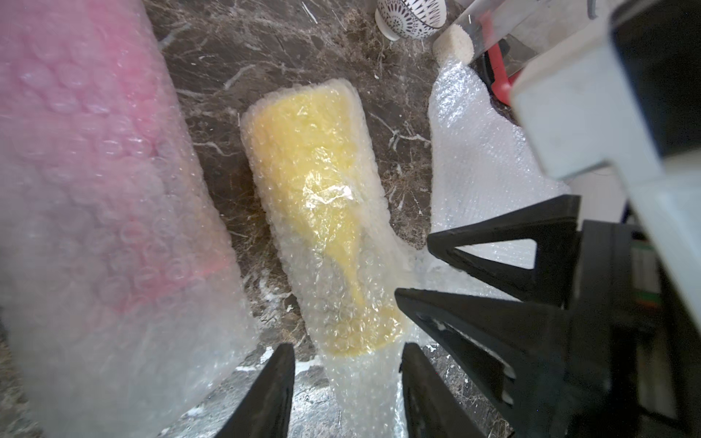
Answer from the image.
Q: Estimate depth: the bubble wrap at x=347, y=259.
A: 169 mm.
